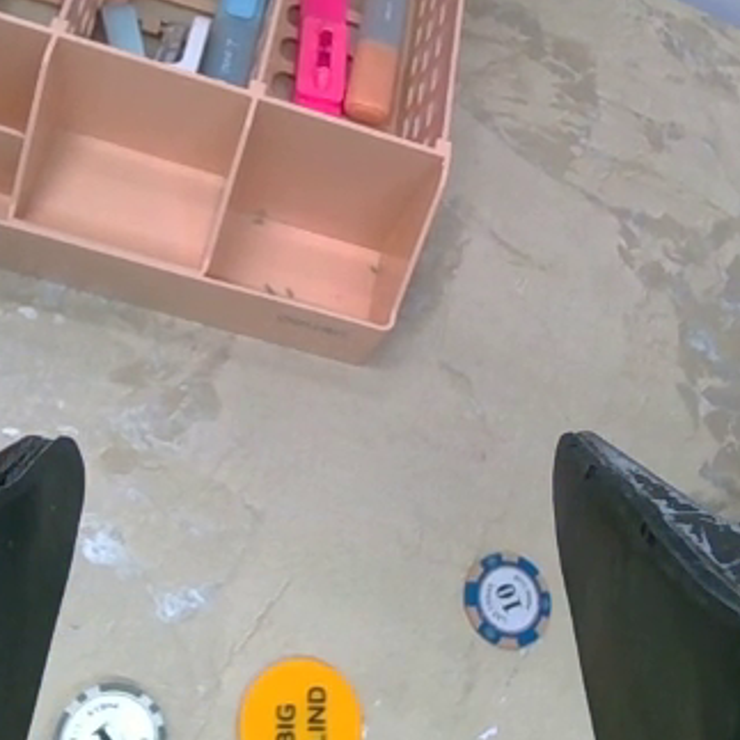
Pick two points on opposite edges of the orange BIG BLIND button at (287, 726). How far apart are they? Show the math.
Real span ≈ 4.8 cm
Edges: (239, 726), (360, 726)
Span in the image = 360 - 239 = 121 px
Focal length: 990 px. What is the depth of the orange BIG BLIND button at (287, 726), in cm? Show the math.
Depth = focal length · real span / span in the image = 990 · 4.8 / 121 = 39.3 cm
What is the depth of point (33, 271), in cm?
42.0
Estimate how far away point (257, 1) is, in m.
0.499
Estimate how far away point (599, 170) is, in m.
0.546
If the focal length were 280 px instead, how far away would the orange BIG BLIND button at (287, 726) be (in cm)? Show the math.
Depth = focal length · real span / span in the image = 280 · 4.8 / 121 = 11.1 cm
